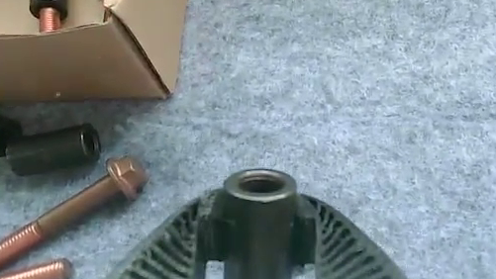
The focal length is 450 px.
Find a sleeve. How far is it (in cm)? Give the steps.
Pixel: (255, 240)
Edges: (210, 241), (297, 247)
Span in pixels = sqrt((297 - 210)**2 + (247 - 241)**2) = 87 px
Physical span ~ 2.2 cm
Distance = focal length * physical span / span in pixels = 450 * 2.2 / 87 = 11.4 cm
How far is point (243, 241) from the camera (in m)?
0.109
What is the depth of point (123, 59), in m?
0.186
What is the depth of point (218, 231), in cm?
11.0
